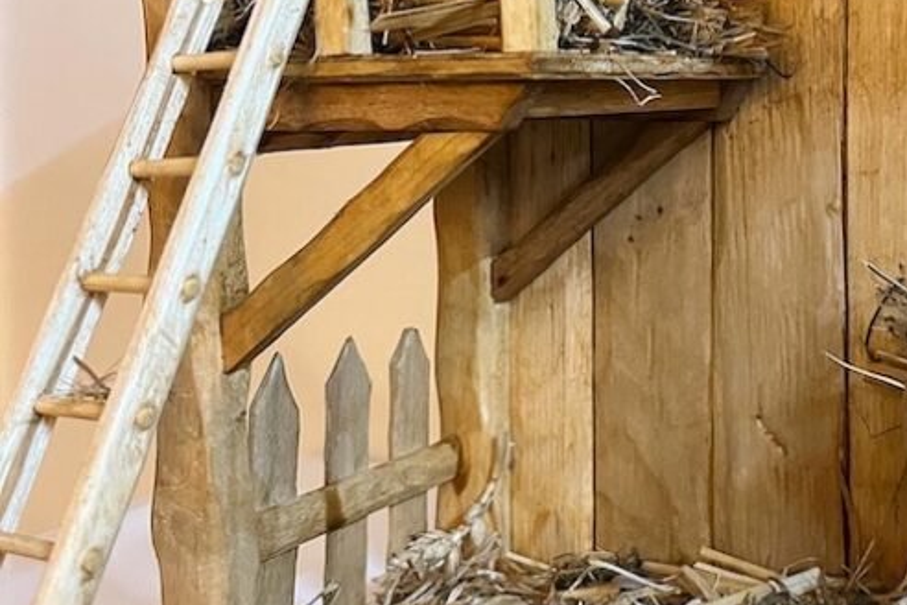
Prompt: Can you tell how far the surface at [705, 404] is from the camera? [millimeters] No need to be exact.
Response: ~645 mm.

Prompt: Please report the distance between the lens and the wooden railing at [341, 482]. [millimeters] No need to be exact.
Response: ~610 mm.

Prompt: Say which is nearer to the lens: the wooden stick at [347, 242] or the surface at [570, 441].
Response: The wooden stick at [347, 242].

